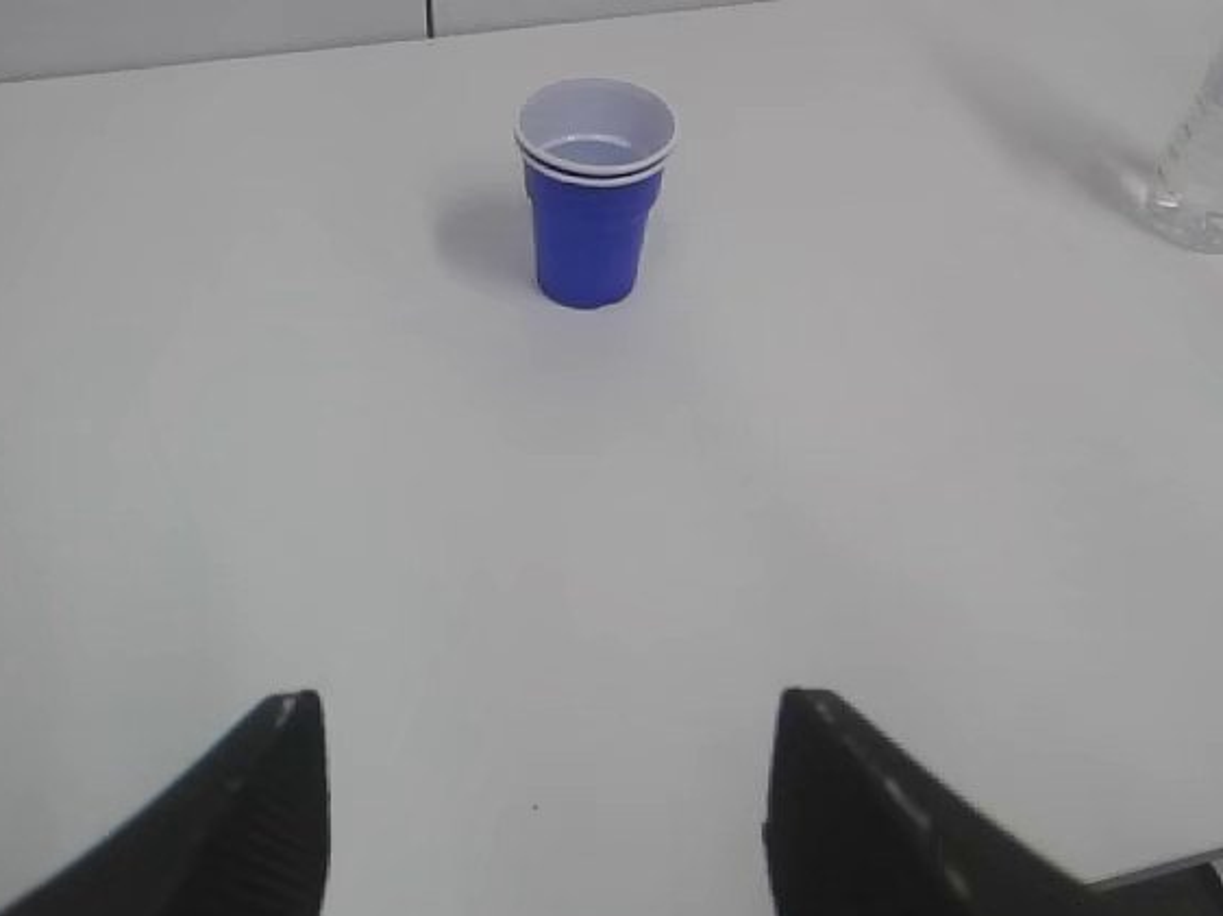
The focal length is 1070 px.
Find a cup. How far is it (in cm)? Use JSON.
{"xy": [597, 140], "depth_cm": 51.6}
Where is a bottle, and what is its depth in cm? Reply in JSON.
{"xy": [1187, 186], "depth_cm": 55.5}
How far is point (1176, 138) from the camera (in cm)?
56.0
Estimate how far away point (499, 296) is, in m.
0.531
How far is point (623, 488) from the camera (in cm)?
45.5
